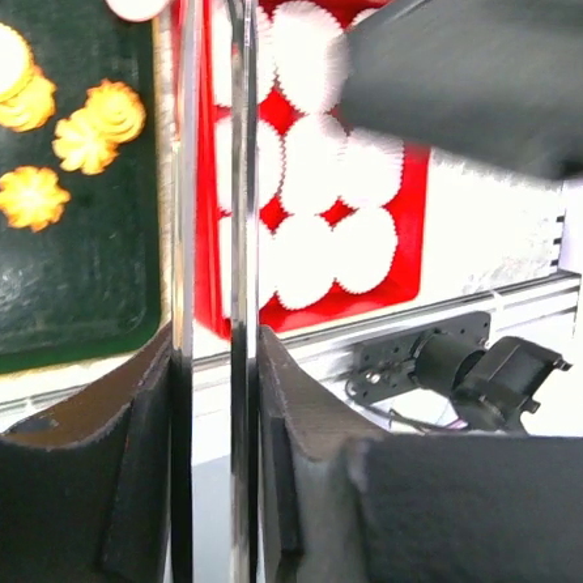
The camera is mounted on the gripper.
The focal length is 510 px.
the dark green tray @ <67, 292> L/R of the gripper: left
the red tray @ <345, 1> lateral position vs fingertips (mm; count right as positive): +81
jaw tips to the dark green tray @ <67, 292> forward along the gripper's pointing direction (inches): 5.5
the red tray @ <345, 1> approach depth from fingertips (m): 0.324
